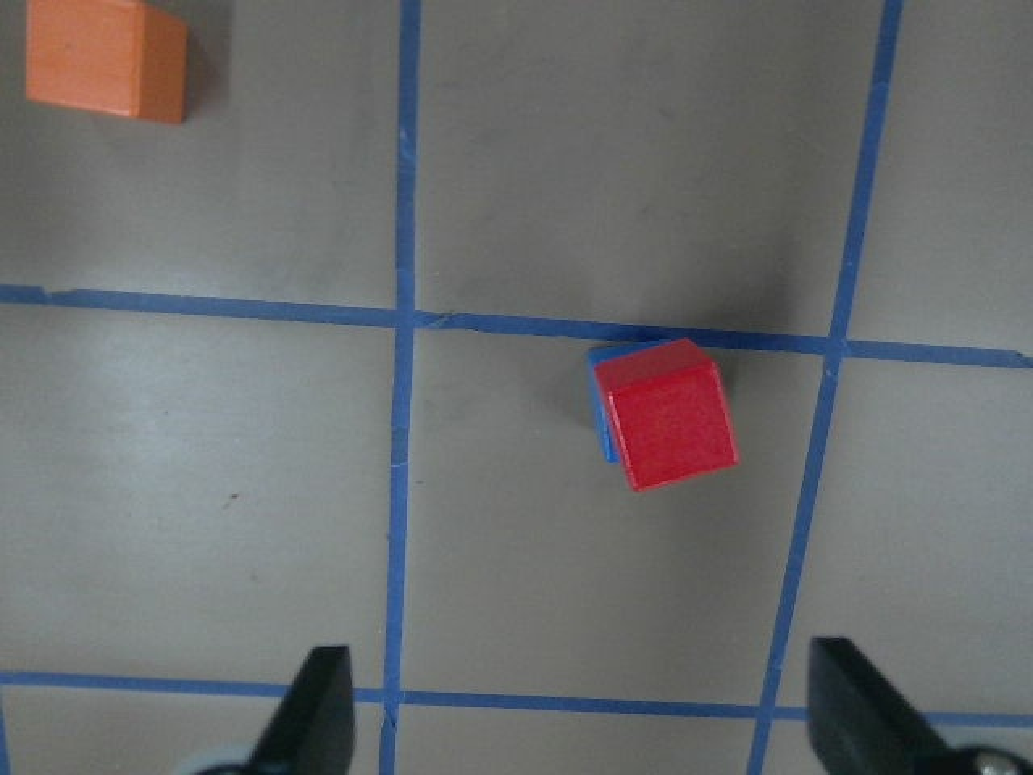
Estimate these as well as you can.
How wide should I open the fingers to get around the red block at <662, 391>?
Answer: approx. 4.9 cm
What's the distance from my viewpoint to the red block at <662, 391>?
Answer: approx. 31.8 cm
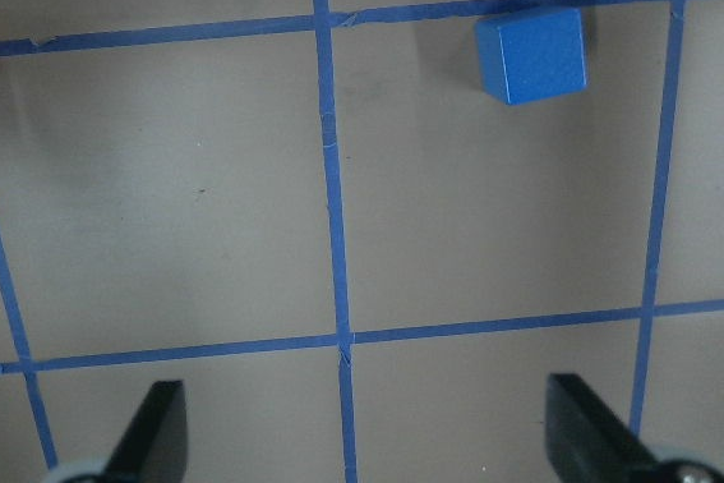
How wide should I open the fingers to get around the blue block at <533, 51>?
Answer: approx. 6.1 cm
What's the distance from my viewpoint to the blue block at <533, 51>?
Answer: approx. 34.9 cm
